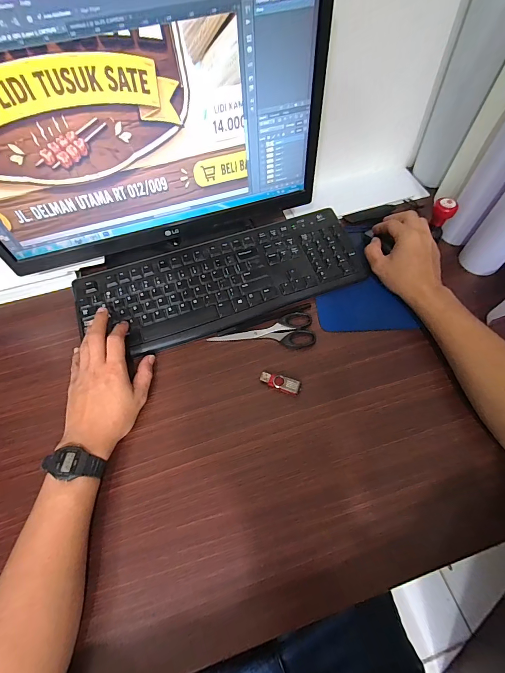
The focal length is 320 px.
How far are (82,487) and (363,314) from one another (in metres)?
0.42

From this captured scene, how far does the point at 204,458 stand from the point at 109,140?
381 millimetres

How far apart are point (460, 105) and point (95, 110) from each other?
541 mm

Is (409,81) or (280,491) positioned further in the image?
(409,81)

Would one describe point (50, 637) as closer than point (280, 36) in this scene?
Yes

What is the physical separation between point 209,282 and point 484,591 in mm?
1187

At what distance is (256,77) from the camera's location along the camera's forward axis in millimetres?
347

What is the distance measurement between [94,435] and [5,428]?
0.14m

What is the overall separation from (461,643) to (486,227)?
109.0 centimetres

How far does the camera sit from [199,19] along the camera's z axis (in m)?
0.30

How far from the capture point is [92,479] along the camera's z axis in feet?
1.14

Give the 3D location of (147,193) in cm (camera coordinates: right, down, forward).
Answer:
(-13.5, -18.3, 41.2)

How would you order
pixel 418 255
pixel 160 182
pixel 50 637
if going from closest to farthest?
pixel 50 637 < pixel 160 182 < pixel 418 255

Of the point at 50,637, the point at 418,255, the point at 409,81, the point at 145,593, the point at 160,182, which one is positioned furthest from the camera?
the point at 409,81

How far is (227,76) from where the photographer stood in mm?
339

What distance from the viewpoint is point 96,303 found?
47.6cm

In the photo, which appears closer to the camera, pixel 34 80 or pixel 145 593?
pixel 34 80

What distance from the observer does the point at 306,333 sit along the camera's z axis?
1.526ft

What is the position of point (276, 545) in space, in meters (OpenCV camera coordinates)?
(0.027, 0.229, 0.352)

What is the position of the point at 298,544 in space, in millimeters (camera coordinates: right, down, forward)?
(51, 228, 353)

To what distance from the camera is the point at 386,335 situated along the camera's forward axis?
0.47m

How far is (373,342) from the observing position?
466 millimetres

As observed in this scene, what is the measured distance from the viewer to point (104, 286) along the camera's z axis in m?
0.49
